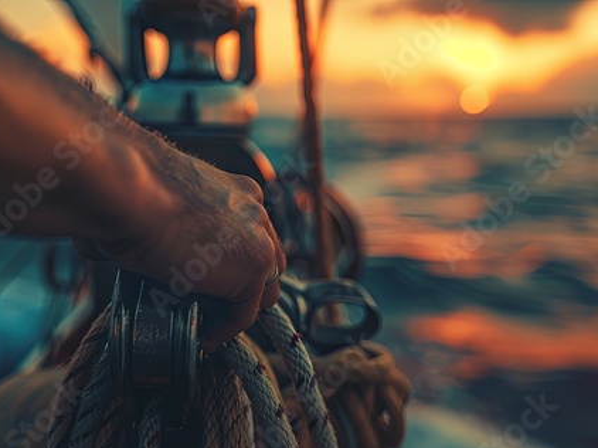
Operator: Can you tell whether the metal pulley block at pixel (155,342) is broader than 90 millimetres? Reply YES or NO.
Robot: NO.
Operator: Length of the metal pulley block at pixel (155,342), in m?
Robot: It measures roughly 0.095 metres.
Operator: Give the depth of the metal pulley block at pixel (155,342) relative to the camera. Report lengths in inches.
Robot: Roughly 26.9 inches.
